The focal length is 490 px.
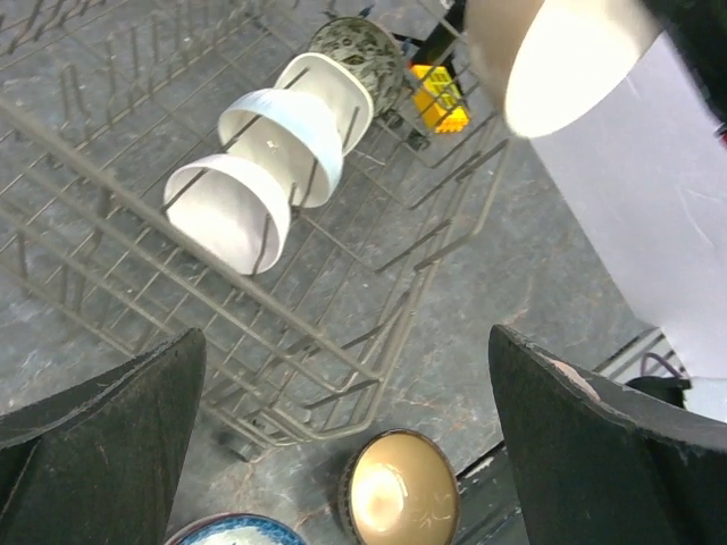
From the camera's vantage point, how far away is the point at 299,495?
1.406ft

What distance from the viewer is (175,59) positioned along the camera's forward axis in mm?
549

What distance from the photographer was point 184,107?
53.1 centimetres

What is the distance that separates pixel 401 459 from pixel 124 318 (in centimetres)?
27.6

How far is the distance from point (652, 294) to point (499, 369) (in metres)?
0.805

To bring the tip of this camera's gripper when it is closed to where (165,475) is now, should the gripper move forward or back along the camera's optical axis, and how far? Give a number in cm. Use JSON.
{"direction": "back", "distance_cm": 3.5}

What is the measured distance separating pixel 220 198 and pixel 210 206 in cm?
1.3

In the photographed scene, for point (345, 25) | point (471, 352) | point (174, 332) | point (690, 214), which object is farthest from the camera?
point (690, 214)

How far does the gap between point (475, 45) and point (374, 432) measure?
37.4 centimetres

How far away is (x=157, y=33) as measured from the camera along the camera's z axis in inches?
21.77

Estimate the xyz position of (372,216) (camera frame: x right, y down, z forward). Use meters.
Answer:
(0.010, -0.069, 0.604)

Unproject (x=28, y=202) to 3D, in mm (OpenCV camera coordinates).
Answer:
(-288, -60, 413)

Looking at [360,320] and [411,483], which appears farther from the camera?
[360,320]

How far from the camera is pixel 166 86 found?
0.529 m

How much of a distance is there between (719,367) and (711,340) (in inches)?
1.75

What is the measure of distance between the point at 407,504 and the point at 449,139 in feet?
1.703

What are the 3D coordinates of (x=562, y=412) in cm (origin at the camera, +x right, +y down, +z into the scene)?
(3.9, 2.8, 9.7)

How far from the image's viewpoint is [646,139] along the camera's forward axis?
2.500 feet

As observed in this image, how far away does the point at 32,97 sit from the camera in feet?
1.478

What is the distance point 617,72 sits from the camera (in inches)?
11.03

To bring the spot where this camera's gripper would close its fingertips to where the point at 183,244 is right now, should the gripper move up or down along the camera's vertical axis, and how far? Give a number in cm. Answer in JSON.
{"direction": "up", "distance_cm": 3.2}

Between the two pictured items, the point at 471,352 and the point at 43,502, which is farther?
the point at 471,352

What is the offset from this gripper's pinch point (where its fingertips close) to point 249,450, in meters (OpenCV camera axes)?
(-0.086, 0.124, 0.241)

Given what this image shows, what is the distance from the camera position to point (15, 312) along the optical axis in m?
0.375

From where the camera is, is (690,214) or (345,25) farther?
(690,214)

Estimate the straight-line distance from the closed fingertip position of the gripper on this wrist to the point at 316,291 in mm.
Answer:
375

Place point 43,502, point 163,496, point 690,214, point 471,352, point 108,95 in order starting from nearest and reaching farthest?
1. point 43,502
2. point 163,496
3. point 108,95
4. point 471,352
5. point 690,214
